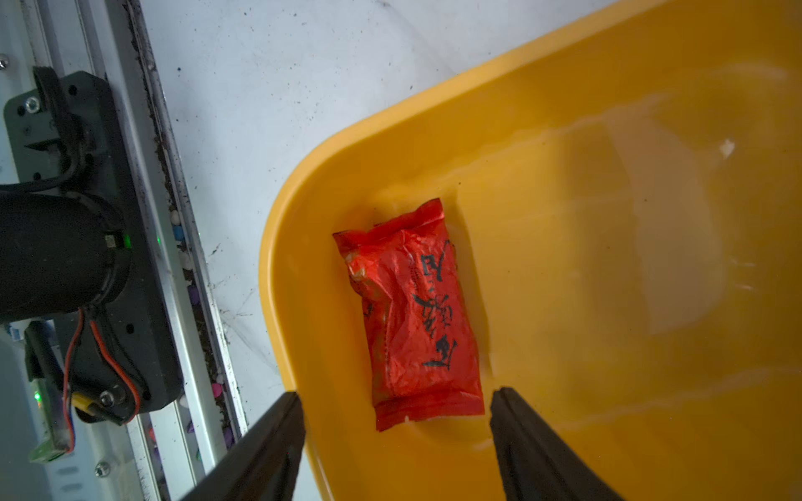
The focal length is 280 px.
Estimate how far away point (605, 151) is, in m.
0.138
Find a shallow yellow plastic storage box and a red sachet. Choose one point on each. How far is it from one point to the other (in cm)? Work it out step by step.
Shallow yellow plastic storage box: at (608, 155), depth ≈ 13.8 cm
Red sachet: at (399, 258), depth ≈ 13.1 cm
Gap across the image ≈ 11.3 cm
Depth gap = 13.8 − 13.1 = 0.7 cm
Straight-line distance = √(gap across the image² + depth gap²) = √(11.3² + 0.7²) = 11.3 cm
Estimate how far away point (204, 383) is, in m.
0.180
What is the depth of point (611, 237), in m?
0.139
